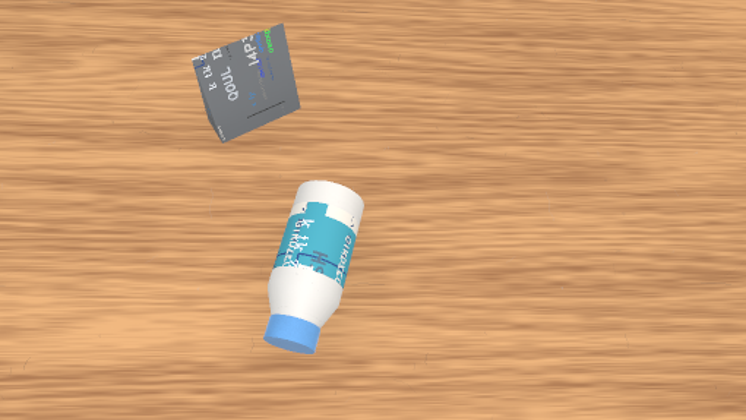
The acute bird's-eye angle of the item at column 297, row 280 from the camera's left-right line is 78 deg.
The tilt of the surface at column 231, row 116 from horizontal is 70 deg.
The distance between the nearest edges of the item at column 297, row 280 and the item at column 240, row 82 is 71 millimetres.
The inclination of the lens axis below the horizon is 63 deg.
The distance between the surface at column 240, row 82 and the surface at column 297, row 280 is 145 millimetres.
